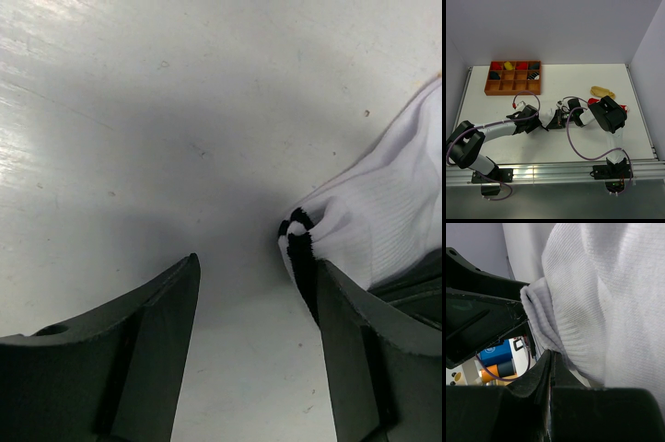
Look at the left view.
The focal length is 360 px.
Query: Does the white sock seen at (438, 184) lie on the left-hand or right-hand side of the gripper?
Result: Right
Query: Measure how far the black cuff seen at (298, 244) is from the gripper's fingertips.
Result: ~2.1 centimeters
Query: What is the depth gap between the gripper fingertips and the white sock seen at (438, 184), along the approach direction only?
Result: ~6.0 centimeters
